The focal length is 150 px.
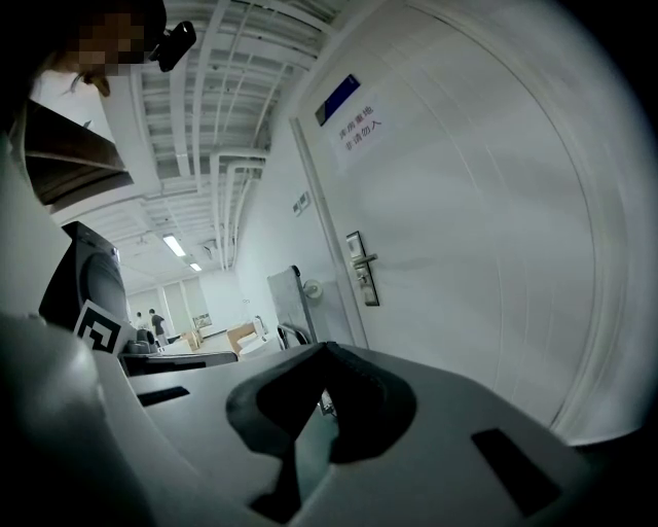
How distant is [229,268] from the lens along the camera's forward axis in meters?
4.87

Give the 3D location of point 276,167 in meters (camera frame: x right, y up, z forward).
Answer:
(-0.424, 0.793, 1.095)

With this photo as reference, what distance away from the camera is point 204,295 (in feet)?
15.03

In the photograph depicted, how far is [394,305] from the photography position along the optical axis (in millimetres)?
565

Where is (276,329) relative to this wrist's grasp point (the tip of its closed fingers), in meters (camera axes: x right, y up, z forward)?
(-0.807, -0.938, 2.132)

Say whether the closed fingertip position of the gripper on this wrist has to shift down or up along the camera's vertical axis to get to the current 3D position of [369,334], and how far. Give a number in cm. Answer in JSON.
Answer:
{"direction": "down", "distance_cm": 27.5}

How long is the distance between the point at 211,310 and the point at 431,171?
20.861ft

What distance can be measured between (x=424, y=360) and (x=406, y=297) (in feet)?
0.89

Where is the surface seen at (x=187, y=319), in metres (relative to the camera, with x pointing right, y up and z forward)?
(-4.936, -1.883, 4.170)

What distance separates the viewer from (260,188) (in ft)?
4.78

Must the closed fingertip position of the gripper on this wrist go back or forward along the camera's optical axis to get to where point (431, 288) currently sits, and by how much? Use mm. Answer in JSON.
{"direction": "forward", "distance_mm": 336}

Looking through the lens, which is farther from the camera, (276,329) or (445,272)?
(276,329)

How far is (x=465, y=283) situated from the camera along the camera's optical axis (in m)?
0.36

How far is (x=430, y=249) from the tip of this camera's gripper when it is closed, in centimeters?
46.0

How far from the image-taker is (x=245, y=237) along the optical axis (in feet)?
7.97

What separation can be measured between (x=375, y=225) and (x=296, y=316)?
69.4cm

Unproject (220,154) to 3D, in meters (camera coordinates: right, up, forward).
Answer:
(-0.858, 0.880, 0.931)

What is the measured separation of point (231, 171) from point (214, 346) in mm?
4820

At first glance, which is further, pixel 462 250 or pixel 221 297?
pixel 221 297

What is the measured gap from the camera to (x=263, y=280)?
2.04 metres

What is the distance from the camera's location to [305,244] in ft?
3.26

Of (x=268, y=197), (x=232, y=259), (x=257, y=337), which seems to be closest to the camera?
(x=268, y=197)

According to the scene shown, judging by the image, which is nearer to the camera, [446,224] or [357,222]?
[446,224]

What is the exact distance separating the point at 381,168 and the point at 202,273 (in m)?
6.27

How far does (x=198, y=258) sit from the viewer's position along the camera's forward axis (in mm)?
3434

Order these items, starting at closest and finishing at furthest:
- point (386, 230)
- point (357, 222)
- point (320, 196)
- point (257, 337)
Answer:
point (386, 230) < point (357, 222) < point (320, 196) < point (257, 337)
